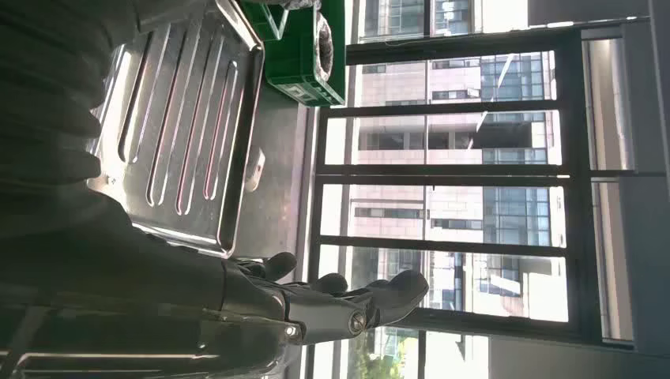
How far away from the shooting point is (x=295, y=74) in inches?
27.11

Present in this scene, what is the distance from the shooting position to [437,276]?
2905mm

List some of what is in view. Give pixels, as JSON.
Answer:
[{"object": "steel tray", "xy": [185, 118]}]
